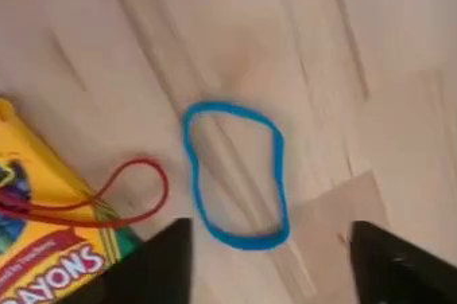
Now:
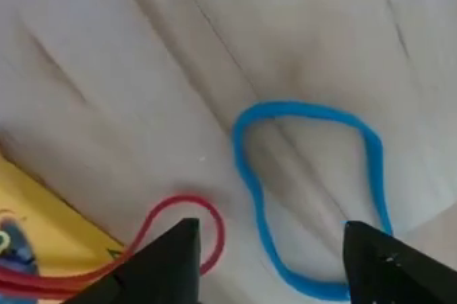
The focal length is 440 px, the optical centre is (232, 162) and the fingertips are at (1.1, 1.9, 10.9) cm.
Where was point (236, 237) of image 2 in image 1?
[176, 194]
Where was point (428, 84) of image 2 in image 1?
[319, 103]
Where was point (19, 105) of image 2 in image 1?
[33, 79]
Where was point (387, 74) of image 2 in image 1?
[293, 93]
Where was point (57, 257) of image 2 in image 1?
[47, 192]
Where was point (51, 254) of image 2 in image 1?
[43, 189]
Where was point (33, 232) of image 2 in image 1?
[32, 171]
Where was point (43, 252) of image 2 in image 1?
[37, 187]
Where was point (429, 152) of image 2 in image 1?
[316, 150]
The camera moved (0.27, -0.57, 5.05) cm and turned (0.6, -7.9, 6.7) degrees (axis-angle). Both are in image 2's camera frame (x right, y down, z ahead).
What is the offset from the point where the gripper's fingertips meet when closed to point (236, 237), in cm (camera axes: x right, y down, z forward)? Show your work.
Same point in image 1: (176, 194)
Lens distortion: small
Without the rotation = (176, 194) rotated by (-0.6, 7.9, -6.7) degrees = (241, 201)
Shift in y = 201 - 237 = -36 px
Pixels from centre = 201 - 162 = 39 px
Depth = (focal length * move down - pixels from centre * move ahead) / shift = (440 * (-0.57) - 39 * 5.05) / (-36) = (-250.8 - 196.95) / (-36) = -447.75 / (-36) = 12.4 cm
Right of the camera = (x - centre x) * depth / focal length = (236 - 232) * 12.4 / 440 = 0.1 cm
Down from the camera = (y - centre y) * depth / focal length = (237 - 162) * 12.4 / 440 = 2.1 cm
From the fingertips = (right, down, depth) - fingertips = (0.1, 2.1, 12.4) - (1.1, 1.9, 10.9) = (-1.0, 0.2, 1.5) cm
Between the fingers? maybe
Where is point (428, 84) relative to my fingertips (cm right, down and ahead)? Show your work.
Same point in image 1: (319, 103)
Lens distortion: small
Without the rotation = (319, 103) rotated by (-0.6, 7.9, -6.7) degrees = (376, 92)
Shift in x = 376 - 428 = -52 px
Pixels from centre = 376 - 232 = 144 px
Depth = (focal length * move right - pixels from centre * move ahead) / shift = (440 * 0.27 - 144 * 5.05) / (-52) = (118.8 - 727.2) / (-52) = -608.4 / (-52) = 11.7 cm
Right of the camera = (x - centre x) * depth / focal length = (428 - 232) * 11.7 / 440 = 5.2 cm
Down from the camera = (y - centre y) * depth / focal length = (84 - 162) * 11.7 / 440 = -2.1 cm
From the fingertips = (right, down, depth) - fingertips = (5.2, -2.1, 11.7) - (1.1, 1.9, 10.9) = (4.1, -4.0, 0.8) cm
Between the fingers? no
